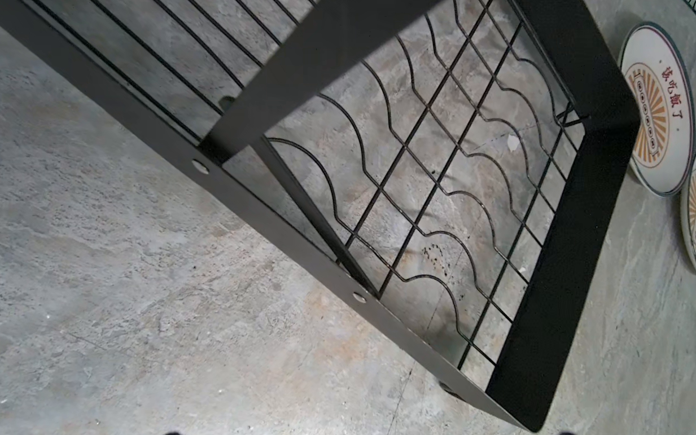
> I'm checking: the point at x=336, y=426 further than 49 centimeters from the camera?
No.
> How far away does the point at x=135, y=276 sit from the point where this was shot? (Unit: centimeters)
The z-distance from the camera to the point at x=135, y=276 is 20.2 centimeters.
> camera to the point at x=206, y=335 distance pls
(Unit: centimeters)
Seen from the camera, the point at x=206, y=335 lies at a depth of 21.6 centimeters.
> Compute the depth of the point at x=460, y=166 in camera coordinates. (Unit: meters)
The point at x=460, y=166 appears at a camera distance of 0.304 meters.
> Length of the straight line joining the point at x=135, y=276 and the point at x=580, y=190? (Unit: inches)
A straight line from the point at x=135, y=276 to the point at x=580, y=190 would be 13.4 inches long.
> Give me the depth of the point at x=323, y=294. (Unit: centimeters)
The point at x=323, y=294 sits 24.9 centimeters from the camera.
